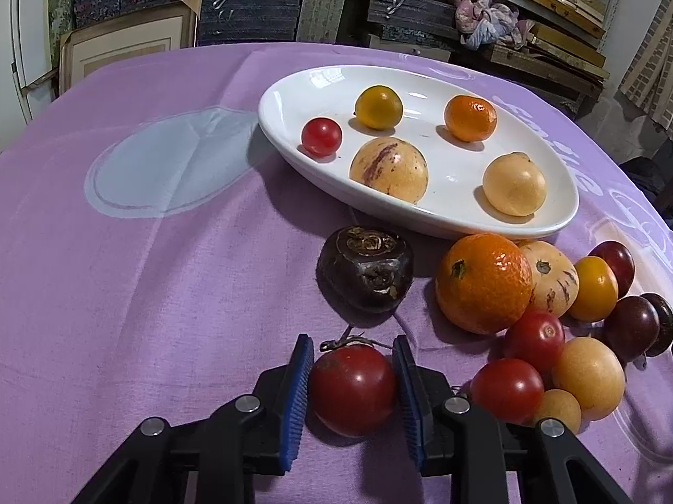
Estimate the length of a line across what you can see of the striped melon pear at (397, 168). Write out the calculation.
Physical size ≈ 4.1 cm
Edge pixels: (356, 152), (427, 180)
Apparent size = √((427 − 356)² + (180 − 152)²) = 76 px
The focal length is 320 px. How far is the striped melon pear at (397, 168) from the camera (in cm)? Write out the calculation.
Distance from the camera = focal length × physical size / apparent size = 320 × 4.1 / 76 = 17.3 cm
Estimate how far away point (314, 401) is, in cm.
10.4
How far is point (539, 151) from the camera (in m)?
0.253
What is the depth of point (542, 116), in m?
0.456
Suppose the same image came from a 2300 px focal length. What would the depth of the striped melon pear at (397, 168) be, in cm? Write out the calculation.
Distance from the camera = focal length × physical size / apparent size = 2300 × 4.1 / 76 = 124.1 cm
